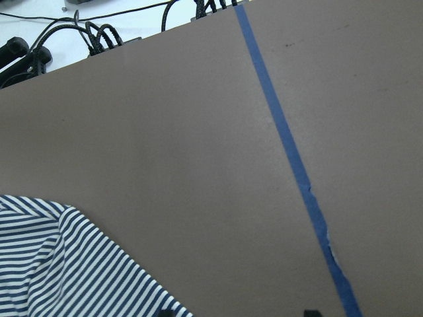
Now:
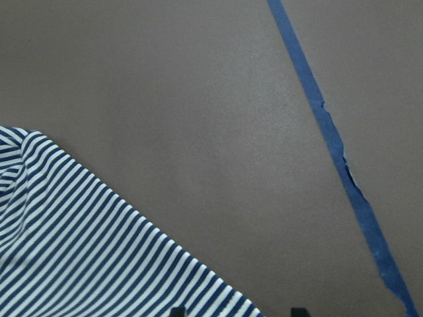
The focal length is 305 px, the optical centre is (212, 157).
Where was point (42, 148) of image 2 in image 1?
[76, 223]
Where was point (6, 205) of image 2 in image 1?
[47, 271]
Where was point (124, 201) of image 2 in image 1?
[144, 270]
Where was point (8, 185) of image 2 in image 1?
[48, 253]
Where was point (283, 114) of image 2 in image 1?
[277, 196]
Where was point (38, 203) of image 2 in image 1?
[74, 271]
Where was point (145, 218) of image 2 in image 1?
[161, 286]
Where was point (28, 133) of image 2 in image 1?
[64, 208]
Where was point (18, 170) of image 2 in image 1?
[56, 240]
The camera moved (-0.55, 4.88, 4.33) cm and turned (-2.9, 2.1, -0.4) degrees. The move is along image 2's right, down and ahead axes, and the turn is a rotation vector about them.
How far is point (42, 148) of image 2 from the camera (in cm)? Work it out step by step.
Same point in image 1: (76, 223)
Lens distortion: small
Corrected for the turn = (76, 223) rotated by (2.9, -2.1, 0.4) degrees = (63, 207)
Parallax in y = 207 - 148 = 59 px
Pixels from centre = 207 - 157 = 50 px
Depth = (focal length * move down - pixels from centre * move ahead) / parallax = (305 * 4.88 - 50 * 4.33) / 59 = (1488.4 - 216.5) / 59 = 1271.9 / 59 = 21.6 cm
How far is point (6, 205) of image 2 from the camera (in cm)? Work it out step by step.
Same point in image 1: (47, 271)
Lens distortion: small
Corrected for the turn = (47, 271) rotated by (2.9, -2.1, 0.4) degrees = (35, 255)
Parallax in y = 255 - 205 = 50 px
Pixels from centre = 255 - 157 = 98 px
Depth = (focal length * move down - pixels from centre * move ahead) / parallax = (305 * 4.88 - 98 * 4.33) / 50 = (1488.4 - 424.34) / 50 = 1064.06 / 50 = 21.3 cm
